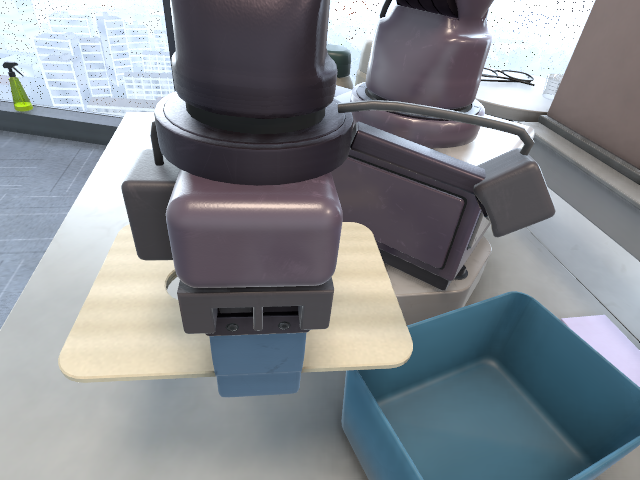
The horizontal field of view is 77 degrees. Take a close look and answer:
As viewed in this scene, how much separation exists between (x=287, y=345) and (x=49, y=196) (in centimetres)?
214.4

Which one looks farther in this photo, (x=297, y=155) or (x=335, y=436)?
(x=335, y=436)

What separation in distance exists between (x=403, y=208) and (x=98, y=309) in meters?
0.257

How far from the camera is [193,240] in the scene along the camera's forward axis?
0.118 metres

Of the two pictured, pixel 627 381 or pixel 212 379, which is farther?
pixel 212 379

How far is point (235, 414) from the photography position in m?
0.329

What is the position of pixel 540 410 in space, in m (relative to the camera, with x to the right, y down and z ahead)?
(0.191, 0.148, 0.348)

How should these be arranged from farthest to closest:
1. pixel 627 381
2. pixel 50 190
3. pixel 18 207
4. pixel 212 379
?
pixel 50 190
pixel 18 207
pixel 212 379
pixel 627 381

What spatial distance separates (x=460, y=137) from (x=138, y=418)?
359 millimetres

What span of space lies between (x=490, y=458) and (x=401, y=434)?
0.228 feet

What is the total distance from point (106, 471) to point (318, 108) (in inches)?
11.91

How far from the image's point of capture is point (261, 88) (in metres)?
0.113

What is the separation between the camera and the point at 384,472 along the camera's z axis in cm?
26.0

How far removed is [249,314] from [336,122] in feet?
0.255

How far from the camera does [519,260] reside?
20.85 inches

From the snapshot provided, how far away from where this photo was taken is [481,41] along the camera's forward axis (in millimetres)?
327

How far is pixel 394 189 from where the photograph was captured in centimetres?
36.6

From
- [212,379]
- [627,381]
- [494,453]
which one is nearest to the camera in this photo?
[627,381]

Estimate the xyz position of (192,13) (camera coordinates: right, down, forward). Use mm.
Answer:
(-34, -60, 106)

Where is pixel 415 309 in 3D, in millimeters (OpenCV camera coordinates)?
(97, 71, 408)

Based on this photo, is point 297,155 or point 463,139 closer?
point 297,155

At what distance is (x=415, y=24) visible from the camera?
1.110 ft

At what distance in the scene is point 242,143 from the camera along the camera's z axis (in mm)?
119
